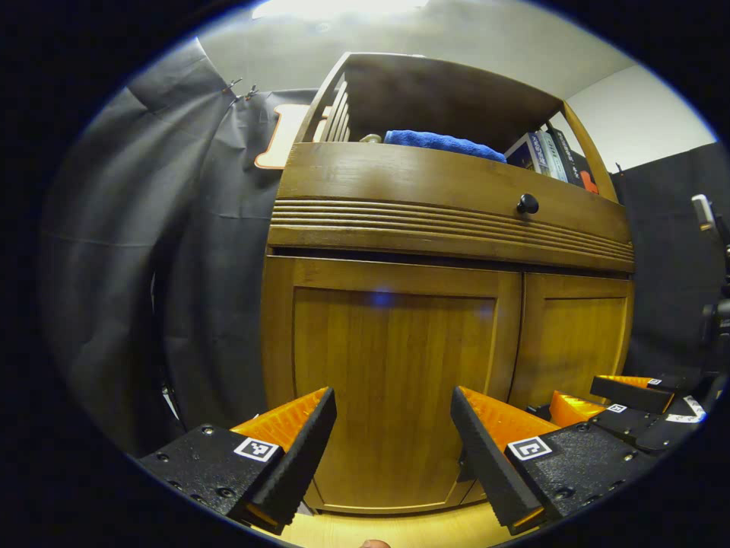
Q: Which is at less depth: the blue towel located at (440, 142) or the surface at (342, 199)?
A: The surface at (342, 199) sits closer.
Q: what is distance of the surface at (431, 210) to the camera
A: It's roughly 23.3 cm from the lens.
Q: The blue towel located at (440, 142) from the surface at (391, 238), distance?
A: It's about 19.4 cm.
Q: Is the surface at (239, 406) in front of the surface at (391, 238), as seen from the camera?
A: No
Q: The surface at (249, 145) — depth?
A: That's 62.2 cm.
